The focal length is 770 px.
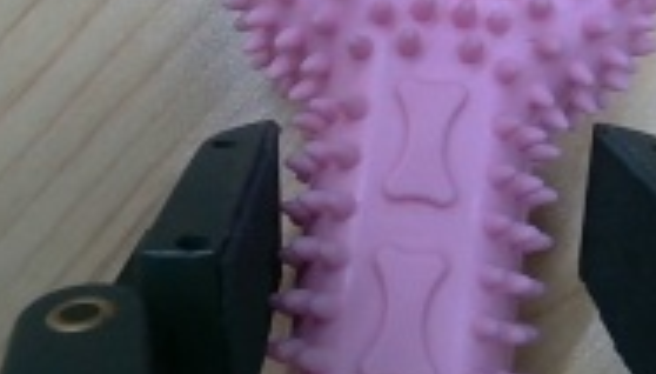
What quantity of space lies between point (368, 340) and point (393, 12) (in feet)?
0.112

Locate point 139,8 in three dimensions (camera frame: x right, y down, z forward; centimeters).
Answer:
(-3.1, -2.9, 12.6)

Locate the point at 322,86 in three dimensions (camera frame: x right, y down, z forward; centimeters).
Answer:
(-0.1, -1.1, 8.4)

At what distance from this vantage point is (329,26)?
82 mm

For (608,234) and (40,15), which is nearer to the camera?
(608,234)

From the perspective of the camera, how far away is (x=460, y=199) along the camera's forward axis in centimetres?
7.7

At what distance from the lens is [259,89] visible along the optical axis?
0.122 m

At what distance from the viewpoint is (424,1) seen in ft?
0.263

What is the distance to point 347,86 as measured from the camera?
0.081m

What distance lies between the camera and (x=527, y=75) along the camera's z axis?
0.080 meters

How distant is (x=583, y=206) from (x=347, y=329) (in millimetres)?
36

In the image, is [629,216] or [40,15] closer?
[629,216]

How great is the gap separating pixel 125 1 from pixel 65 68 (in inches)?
0.58

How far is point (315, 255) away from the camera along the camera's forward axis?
7.8 cm

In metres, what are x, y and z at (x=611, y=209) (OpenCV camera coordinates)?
(0.032, 0.003, 0.086)

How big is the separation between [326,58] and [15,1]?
0.230 feet

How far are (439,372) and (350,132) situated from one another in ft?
0.084

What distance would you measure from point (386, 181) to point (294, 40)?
0.75 inches

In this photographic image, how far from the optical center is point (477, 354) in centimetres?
7.5

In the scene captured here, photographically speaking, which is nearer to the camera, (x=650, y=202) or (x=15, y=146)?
(x=650, y=202)

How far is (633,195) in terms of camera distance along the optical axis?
81 millimetres
